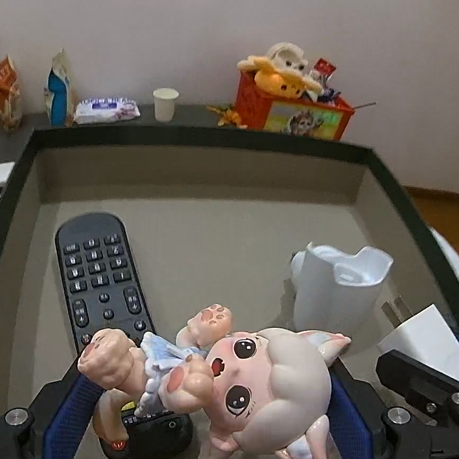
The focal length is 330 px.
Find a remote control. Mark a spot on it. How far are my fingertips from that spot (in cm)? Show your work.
Where the fingertips would meet: at (203, 348), depth ~ 13.1 cm
Remote control: at (104, 296), depth ~ 16.9 cm
Ahead = object depth - fingertip depth = 16.9 - 13.1 = 3.8 cm
Right of the fingertips ~ -5.3 cm
Down from the fingertips ~ -1.7 cm
Straight-line distance = sqrt(ahead**2 + right**2 + down**2) = sqrt(3.8**2 + (-5.3)**2 + (-1.7)**2) = 6.7 cm
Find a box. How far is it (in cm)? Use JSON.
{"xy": [260, 110], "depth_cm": 84.0}
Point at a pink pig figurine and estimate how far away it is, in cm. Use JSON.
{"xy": [260, 387], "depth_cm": 8.1}
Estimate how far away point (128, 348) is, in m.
0.087
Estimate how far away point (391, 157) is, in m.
1.389
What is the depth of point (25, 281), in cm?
18.4
